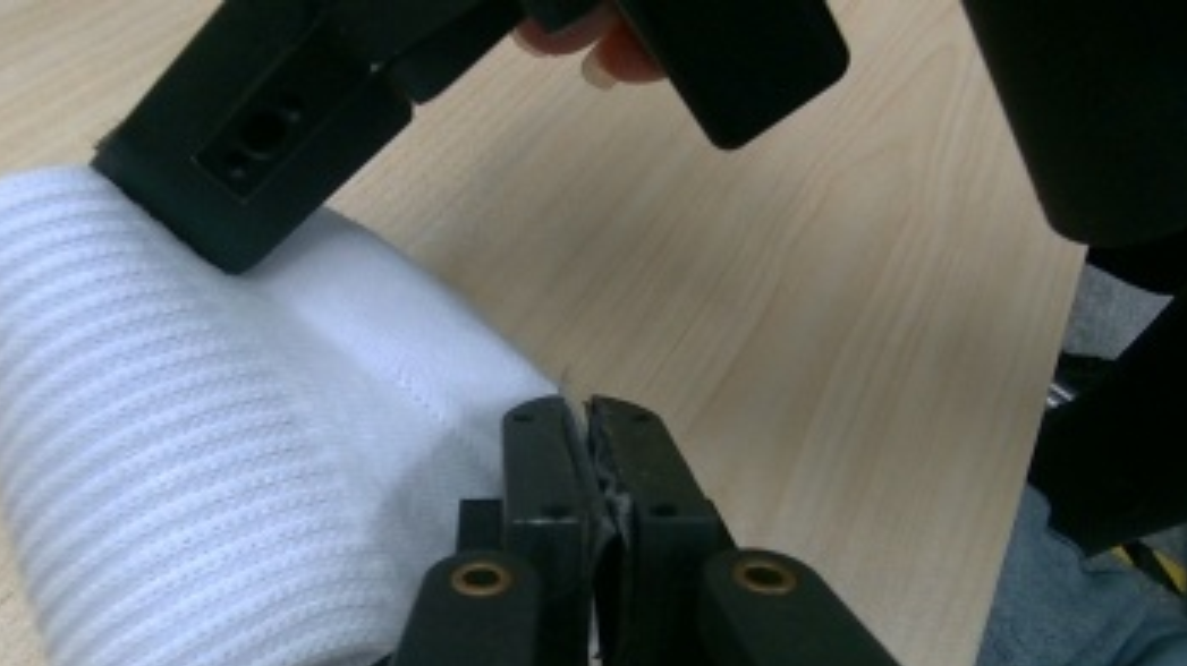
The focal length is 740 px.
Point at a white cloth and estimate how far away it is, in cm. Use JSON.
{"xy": [168, 494], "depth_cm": 8.4}
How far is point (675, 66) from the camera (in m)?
0.085
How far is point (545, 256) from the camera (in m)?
0.160
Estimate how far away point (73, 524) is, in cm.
8.3
